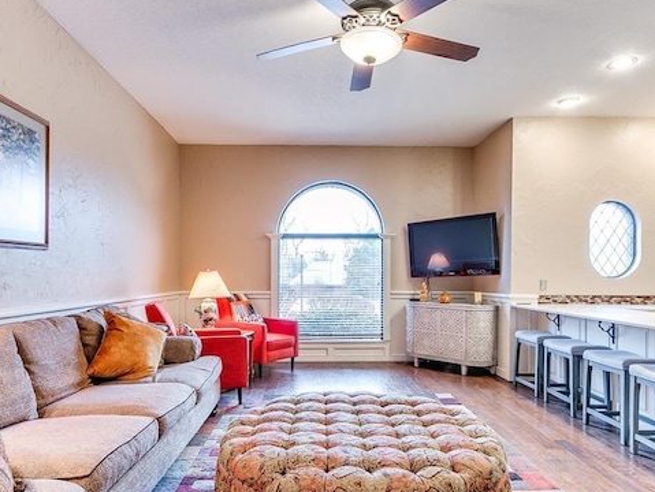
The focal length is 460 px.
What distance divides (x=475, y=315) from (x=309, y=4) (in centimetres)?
365

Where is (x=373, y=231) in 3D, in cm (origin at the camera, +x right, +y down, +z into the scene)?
(62, -18, 619)

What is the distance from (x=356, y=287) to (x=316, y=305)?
0.58 meters

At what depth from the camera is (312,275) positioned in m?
6.13

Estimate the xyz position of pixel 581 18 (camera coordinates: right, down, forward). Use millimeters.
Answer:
(1658, -1475, 3100)

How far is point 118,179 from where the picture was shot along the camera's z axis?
4.11m

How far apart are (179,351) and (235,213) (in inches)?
114

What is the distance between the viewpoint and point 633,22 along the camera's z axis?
3.14 m

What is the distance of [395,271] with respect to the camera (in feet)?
20.1

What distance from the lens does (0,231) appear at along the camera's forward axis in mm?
2509

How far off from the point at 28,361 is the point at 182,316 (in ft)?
12.4

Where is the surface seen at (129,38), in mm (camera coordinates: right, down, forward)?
(-1396, -1449, 3364)

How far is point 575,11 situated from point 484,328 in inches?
128

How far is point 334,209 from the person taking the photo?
6.24 m

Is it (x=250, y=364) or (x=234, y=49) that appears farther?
(x=250, y=364)

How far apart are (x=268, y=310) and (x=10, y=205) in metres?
3.75

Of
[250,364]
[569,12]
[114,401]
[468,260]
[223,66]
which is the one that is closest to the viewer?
[114,401]

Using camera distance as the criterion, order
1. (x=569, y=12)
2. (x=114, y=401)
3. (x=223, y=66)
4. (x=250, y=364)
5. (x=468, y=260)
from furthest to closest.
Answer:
(x=468, y=260), (x=250, y=364), (x=223, y=66), (x=569, y=12), (x=114, y=401)

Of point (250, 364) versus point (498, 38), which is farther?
point (250, 364)

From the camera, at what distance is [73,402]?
228 centimetres

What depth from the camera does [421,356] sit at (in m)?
5.61

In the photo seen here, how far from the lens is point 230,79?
406 centimetres
